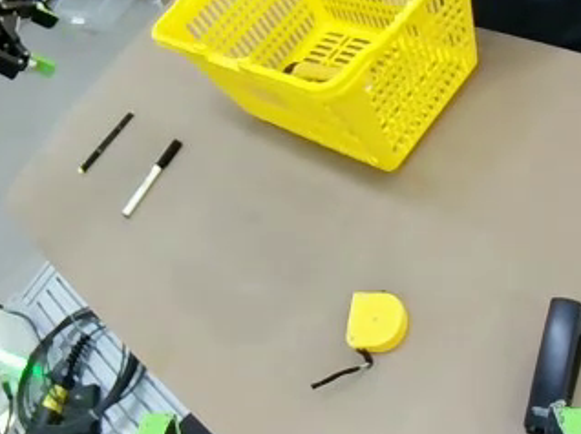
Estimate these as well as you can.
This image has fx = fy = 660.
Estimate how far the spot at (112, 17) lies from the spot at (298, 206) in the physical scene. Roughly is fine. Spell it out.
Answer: Three hundred centimetres
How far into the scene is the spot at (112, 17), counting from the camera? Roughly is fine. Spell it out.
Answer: Three hundred forty-two centimetres
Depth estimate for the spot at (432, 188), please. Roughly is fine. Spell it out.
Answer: Seventy-two centimetres
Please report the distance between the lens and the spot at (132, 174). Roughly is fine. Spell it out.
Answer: Ninety-nine centimetres
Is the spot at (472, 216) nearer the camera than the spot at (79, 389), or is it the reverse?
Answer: The spot at (472, 216)
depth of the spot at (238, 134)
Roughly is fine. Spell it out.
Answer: Ninety-two centimetres
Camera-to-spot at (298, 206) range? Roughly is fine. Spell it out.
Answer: Eighty centimetres
